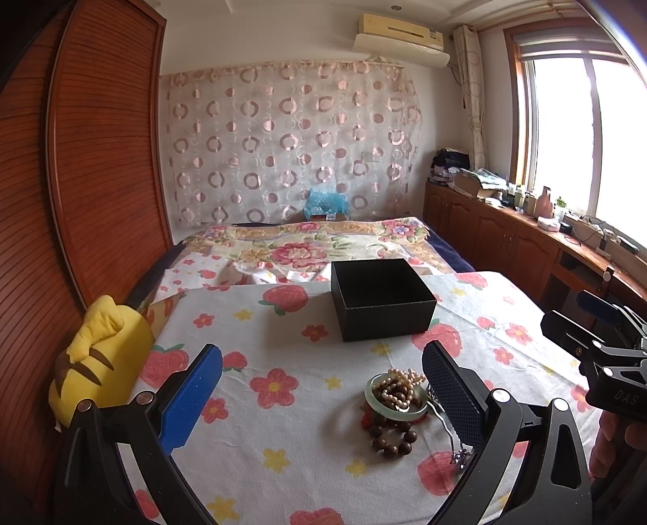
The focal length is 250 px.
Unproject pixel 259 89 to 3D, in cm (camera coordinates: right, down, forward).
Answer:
(-52.4, -154.2, 159.1)

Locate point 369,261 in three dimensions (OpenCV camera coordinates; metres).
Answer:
(0.077, -0.021, 0.407)

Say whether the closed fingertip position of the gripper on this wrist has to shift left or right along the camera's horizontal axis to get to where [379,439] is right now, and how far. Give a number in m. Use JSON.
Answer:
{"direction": "right", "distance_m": 0.053}

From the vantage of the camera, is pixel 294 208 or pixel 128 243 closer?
pixel 128 243

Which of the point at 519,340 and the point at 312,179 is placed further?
the point at 312,179

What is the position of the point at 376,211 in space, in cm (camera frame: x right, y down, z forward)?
(49.8, -59.0, 222.8)

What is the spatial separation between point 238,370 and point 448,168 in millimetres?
2290

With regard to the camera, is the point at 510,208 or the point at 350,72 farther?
the point at 350,72

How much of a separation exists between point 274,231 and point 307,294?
43.55 inches

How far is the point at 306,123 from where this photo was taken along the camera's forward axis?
1810 mm

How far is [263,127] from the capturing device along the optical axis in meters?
1.77

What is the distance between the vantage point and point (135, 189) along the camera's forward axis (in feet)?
2.73

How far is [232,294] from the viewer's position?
1.384 feet

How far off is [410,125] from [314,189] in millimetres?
1086

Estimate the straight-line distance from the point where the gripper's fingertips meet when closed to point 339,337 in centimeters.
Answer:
21.0

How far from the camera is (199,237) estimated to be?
1.26 m

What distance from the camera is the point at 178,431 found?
6.0 centimetres

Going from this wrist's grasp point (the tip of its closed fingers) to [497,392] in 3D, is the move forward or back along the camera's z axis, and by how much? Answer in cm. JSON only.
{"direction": "back", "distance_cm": 6.9}

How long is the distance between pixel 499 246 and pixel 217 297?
1671 mm

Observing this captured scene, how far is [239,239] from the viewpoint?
1.34 meters

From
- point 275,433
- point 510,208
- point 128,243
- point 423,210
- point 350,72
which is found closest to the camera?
point 275,433

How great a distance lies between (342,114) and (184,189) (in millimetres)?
1531

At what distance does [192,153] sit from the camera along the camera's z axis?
1.75 m

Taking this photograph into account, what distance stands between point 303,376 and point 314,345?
0.05 metres

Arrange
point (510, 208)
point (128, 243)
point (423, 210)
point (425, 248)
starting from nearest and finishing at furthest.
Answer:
1. point (128, 243)
2. point (425, 248)
3. point (510, 208)
4. point (423, 210)

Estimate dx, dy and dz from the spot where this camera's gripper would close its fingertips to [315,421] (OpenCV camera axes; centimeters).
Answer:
(-0.8, 11.5, 9.2)

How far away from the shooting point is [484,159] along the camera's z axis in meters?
1.70
